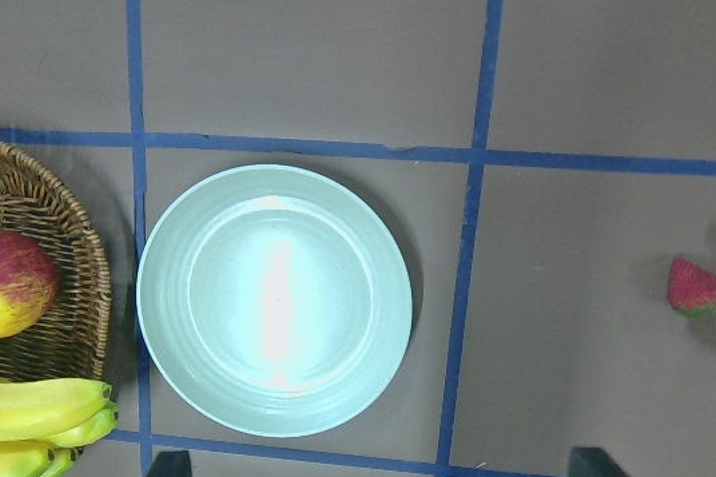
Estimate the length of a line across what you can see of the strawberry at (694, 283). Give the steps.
Real size ~ 3.2 cm
Endpoints: (680, 312), (702, 268)
Size in pixels = sqrt((702 - 680)**2 + (312 - 268)**2) = 49 px
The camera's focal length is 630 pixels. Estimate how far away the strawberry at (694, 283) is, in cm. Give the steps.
Distance = focal length * real size / size in pixels = 630 * 3.2 / 49 = 41.1 cm
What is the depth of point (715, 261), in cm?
41.9
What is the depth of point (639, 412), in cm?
45.2
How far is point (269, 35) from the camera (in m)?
0.416
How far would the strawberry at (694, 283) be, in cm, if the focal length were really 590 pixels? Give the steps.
Distance = focal length * real size / size in pixels = 590 * 3.2 / 49 = 38.5 cm
